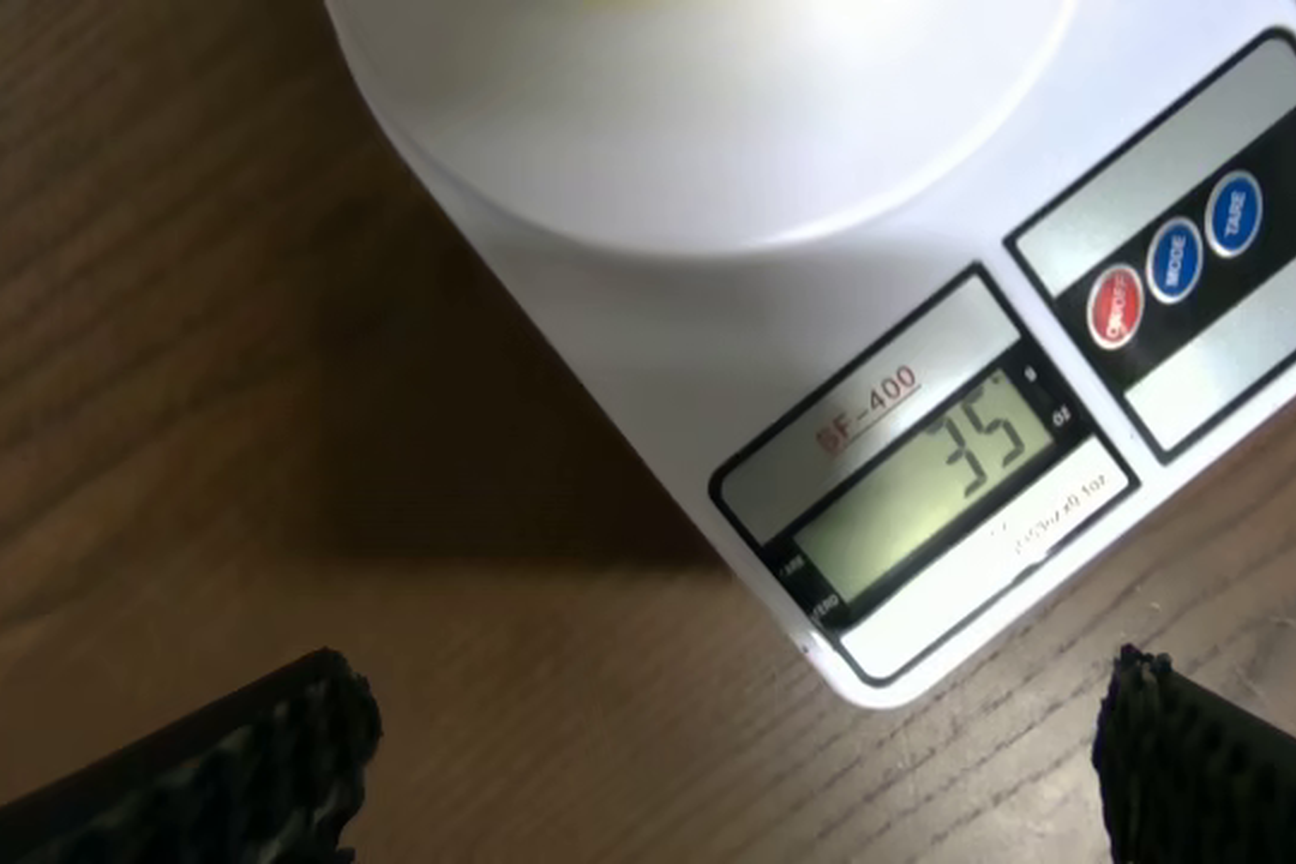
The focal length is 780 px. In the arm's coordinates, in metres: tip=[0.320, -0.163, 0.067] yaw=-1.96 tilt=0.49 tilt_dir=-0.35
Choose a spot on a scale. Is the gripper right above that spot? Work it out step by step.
Scale: at (937, 253)
Going straight down, the gripper lands at: (744, 599)
Error right in the picture ≈ 0.036 m
Error up in the picture ≈ 0.070 m
Picture right, in the arm's axes = (cos(yaw), sin(yaw)) = (cos(-1.96), sin(-1.96)) = (-0.379, -0.925)
Picture up, in the arm's axes = (-sin(yaw), cos(yaw)) = (0.925, -0.379)
Move = error right * picture right + error up * picture up = 0.036 * (-0.379, -0.925) + 0.070 * (0.925, -0.379) = (0.051, -0.060) m
Target = tip + move = (0.320, -0.163) + (0.051, -0.060) = (0.371, -0.223) m
Distance to move = sqrt(0.051^2 + (-0.060)^2) = 0.079 m
Lined up (within 0.02 m)? 0.079 >= 0.02, so no
